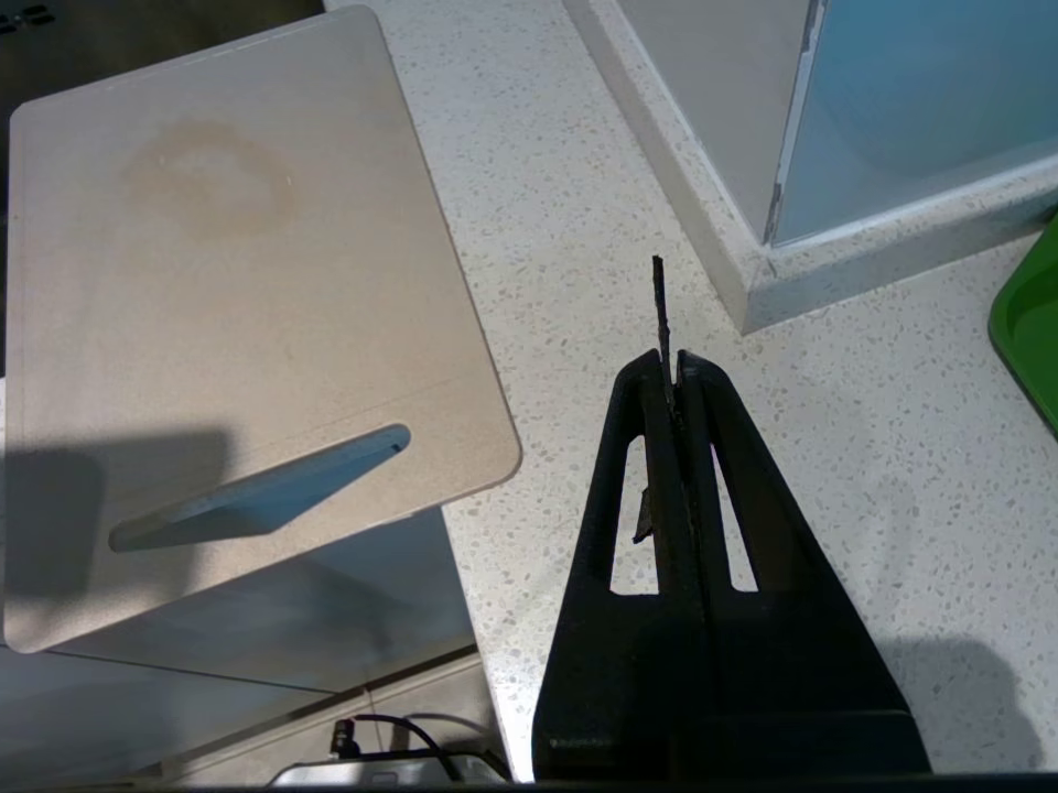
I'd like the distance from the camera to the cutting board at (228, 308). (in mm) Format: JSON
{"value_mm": 395}
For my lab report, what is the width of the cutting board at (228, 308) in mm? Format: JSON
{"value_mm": 248}
